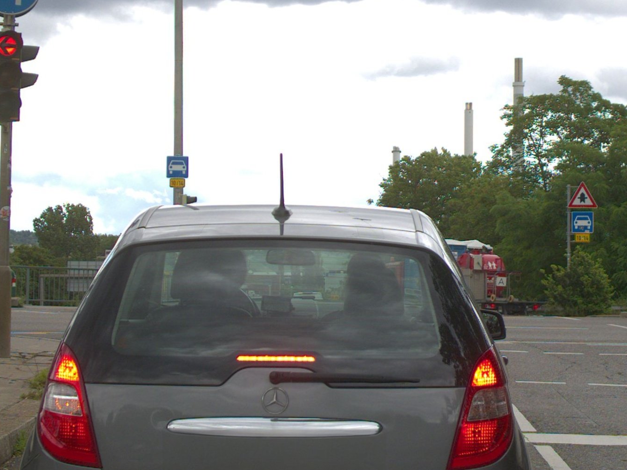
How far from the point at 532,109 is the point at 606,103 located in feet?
11.5

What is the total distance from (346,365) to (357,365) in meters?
0.05

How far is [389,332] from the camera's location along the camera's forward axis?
205 inches

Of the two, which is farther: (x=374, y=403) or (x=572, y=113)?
(x=572, y=113)

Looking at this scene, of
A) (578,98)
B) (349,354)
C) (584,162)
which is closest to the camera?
(349,354)

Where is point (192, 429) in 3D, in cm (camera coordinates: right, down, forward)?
(-38, 61, 507)

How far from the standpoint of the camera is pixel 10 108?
15124 millimetres

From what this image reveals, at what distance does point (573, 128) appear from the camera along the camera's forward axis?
72.4 metres

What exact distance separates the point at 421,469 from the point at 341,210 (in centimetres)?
123

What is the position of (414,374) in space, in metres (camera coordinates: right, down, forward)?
(0.33, 0.46, 5.25)

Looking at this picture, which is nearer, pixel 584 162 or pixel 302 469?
pixel 302 469

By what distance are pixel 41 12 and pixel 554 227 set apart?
47.4 meters

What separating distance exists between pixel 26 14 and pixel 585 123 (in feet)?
191

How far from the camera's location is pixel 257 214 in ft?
21.2

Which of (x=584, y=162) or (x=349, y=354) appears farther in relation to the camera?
(x=584, y=162)

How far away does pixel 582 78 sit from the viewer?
246 ft

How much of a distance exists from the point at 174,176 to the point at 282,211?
37.9m

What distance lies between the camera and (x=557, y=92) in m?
73.5

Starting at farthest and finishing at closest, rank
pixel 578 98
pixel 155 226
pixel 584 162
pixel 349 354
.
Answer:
pixel 578 98 → pixel 584 162 → pixel 155 226 → pixel 349 354

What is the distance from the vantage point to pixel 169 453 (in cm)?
510

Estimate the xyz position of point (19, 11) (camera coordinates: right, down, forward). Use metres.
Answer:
(-2.81, -2.13, 15.39)

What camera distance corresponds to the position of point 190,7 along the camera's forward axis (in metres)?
46.5

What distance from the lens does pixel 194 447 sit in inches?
201
